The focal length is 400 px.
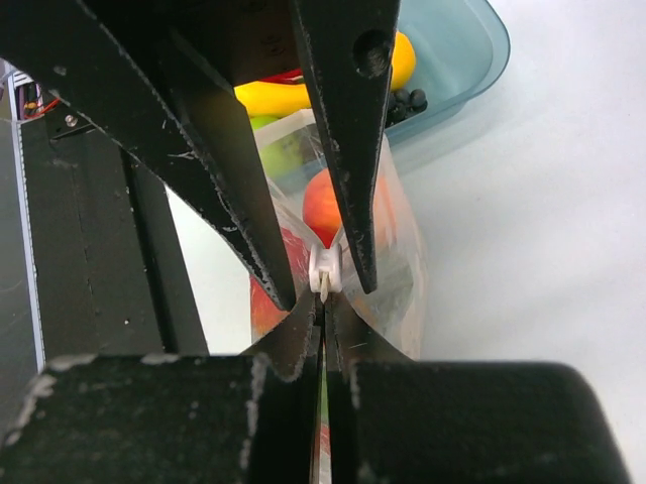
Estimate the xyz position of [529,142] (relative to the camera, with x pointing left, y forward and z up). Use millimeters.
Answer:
(-231, 448, 113)

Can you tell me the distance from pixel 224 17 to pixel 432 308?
34.3cm

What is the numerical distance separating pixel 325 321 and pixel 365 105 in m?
0.056

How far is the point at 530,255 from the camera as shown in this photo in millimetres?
403

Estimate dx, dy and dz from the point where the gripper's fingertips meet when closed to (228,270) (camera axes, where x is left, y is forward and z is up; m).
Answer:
(0.103, 0.270, -0.014)

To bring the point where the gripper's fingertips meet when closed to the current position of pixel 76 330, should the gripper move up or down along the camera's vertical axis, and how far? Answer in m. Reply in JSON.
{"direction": "down", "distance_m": 0.075}

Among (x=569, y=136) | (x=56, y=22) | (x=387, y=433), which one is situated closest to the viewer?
(x=387, y=433)

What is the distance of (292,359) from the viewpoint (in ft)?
0.259

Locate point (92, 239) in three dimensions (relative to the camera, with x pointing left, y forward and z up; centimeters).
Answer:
(26.5, 44.2, 0.2)

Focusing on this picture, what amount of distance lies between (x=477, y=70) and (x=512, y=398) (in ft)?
1.475

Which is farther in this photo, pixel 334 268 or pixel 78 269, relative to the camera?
pixel 78 269

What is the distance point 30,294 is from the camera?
42.5 centimetres

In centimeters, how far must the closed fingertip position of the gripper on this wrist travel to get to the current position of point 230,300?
28.0

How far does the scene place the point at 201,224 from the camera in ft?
1.447

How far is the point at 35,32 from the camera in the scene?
68 mm

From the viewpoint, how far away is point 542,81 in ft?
1.563

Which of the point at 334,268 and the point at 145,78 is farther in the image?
the point at 334,268

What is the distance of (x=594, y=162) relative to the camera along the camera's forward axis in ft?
1.421

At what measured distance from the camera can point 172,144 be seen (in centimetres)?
9.5

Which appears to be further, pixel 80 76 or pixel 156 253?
pixel 156 253

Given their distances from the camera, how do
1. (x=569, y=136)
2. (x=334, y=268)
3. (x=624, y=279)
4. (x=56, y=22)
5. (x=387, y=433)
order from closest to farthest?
(x=387, y=433) → (x=56, y=22) → (x=334, y=268) → (x=624, y=279) → (x=569, y=136)

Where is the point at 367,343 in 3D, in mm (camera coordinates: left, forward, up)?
(-9, 89, -23)

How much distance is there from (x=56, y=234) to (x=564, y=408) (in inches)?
20.97

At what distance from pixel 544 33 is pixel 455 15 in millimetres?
156

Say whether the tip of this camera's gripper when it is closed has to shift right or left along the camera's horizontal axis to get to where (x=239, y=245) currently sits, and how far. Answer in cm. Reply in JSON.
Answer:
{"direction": "left", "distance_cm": 2.6}

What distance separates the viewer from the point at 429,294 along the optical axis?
39.6 cm

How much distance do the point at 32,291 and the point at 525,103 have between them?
60.1 cm
